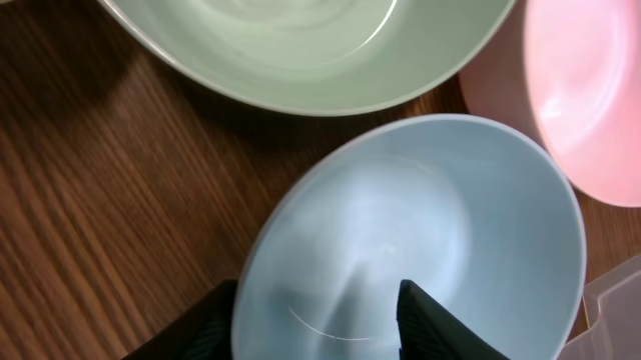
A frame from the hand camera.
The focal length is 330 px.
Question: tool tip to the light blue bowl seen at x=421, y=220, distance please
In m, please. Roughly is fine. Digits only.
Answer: 0.06

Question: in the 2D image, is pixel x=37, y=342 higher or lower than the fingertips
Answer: lower

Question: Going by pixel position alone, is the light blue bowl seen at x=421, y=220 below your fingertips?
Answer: no

